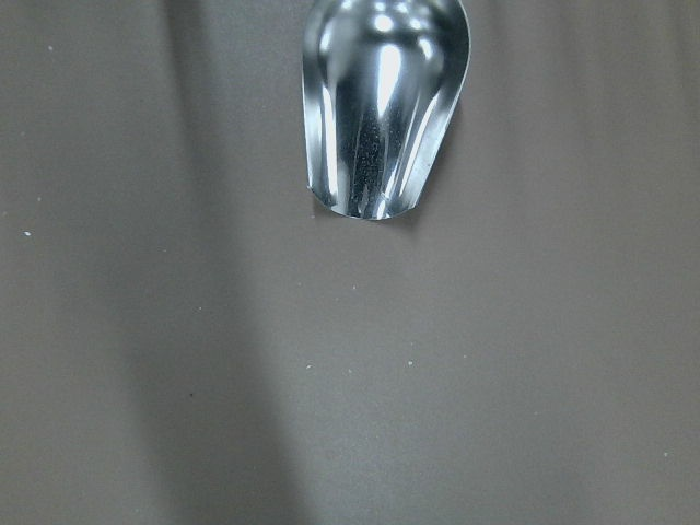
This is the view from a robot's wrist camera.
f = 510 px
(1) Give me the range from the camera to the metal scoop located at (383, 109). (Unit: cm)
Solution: 30.4 centimetres.
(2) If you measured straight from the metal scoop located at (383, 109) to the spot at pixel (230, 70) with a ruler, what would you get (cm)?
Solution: About 10.3 centimetres.
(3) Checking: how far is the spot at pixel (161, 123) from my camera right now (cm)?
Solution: Approximately 32.3 centimetres.
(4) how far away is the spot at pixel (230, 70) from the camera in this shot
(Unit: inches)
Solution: The spot at pixel (230, 70) sits about 12.7 inches away.
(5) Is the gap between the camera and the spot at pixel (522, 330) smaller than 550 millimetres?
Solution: yep
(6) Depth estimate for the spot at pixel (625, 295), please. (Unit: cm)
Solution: It's about 34.1 centimetres away.
